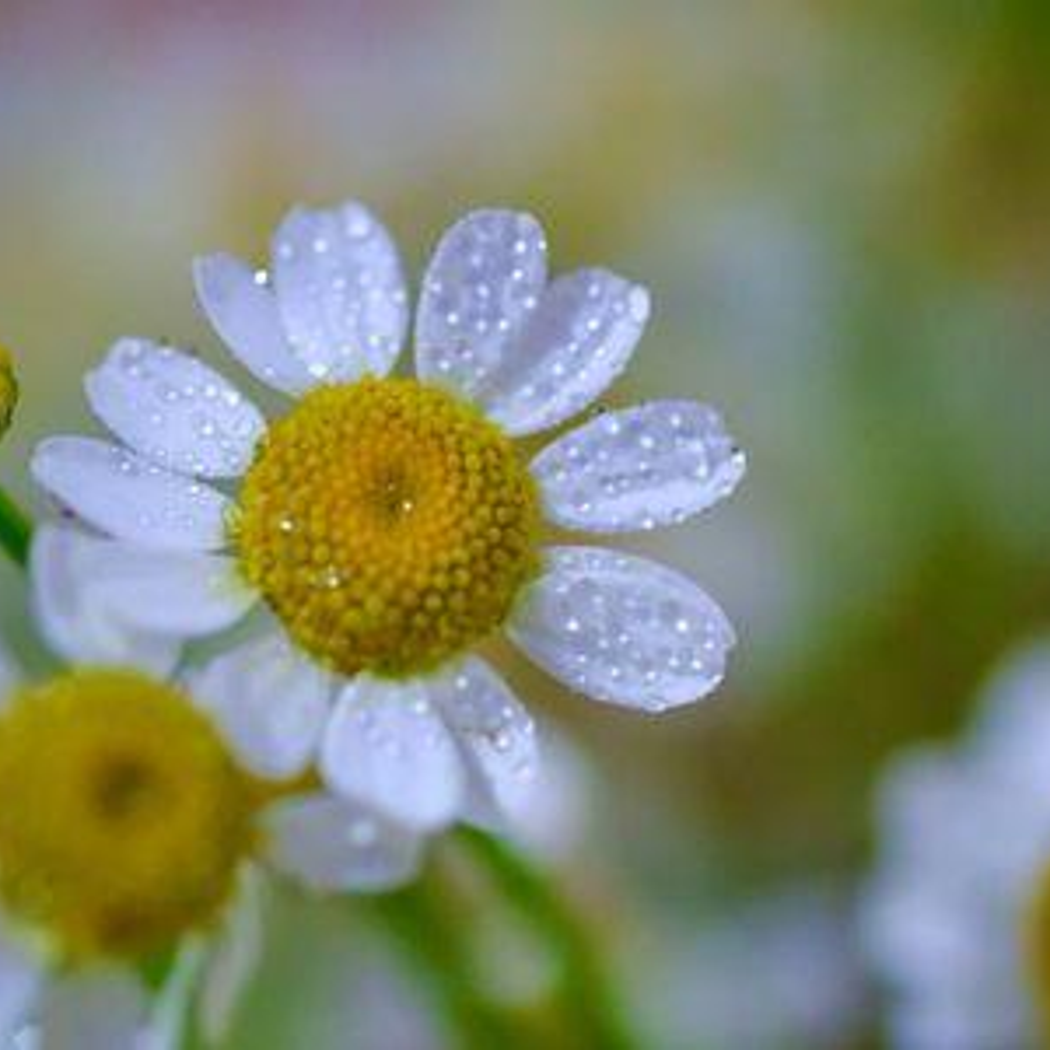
3D distance between the curved petal @ (624,628) and the yellow pollen disc @ (386,526)	0.8 cm
the yellow pollen disc @ (386,526) depth value	12.9 cm
the curved petal @ (624,628) camera depth	12.7 cm
